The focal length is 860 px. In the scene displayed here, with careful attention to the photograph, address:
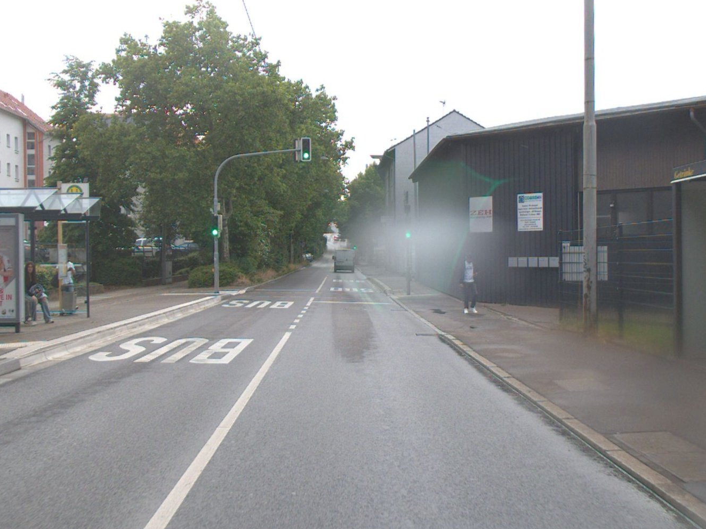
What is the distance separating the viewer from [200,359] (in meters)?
13.3

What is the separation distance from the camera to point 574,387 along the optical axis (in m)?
10.2

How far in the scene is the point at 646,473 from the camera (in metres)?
6.15

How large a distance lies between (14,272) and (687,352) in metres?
12.2

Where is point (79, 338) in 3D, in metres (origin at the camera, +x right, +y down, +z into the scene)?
(-4.58, 1.19, 14.48)

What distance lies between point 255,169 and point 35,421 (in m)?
40.0

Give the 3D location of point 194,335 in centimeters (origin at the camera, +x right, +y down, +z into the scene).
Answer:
(-316, 136, 1724)

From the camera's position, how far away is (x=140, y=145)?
1682 inches

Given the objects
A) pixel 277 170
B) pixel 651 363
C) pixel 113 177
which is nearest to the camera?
pixel 651 363

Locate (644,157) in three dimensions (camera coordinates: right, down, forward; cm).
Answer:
(902, -314, 2656)

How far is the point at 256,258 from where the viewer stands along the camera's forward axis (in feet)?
170

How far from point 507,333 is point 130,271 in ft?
114

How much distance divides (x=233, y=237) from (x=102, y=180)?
8.08 metres

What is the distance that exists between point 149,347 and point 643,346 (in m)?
8.15

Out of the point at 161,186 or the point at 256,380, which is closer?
the point at 256,380

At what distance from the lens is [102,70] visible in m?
47.6

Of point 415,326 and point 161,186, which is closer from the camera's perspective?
point 415,326

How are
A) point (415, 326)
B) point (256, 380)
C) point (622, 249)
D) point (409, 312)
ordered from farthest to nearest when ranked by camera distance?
1. point (409, 312)
2. point (415, 326)
3. point (622, 249)
4. point (256, 380)

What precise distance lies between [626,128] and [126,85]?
25704mm

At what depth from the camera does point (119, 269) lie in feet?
159

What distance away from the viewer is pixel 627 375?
10.8m

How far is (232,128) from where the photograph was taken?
139ft

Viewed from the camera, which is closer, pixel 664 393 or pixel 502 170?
pixel 664 393
